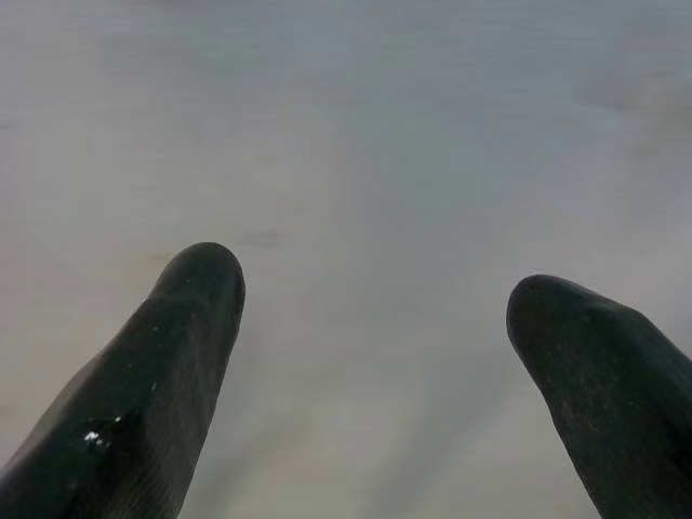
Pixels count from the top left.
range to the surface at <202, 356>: 74 millimeters.
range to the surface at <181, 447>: 68 millimeters.
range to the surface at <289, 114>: 260 millimeters.
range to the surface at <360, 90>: 254 millimeters.
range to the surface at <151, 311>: 71 millimeters.
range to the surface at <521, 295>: 99 millimeters.
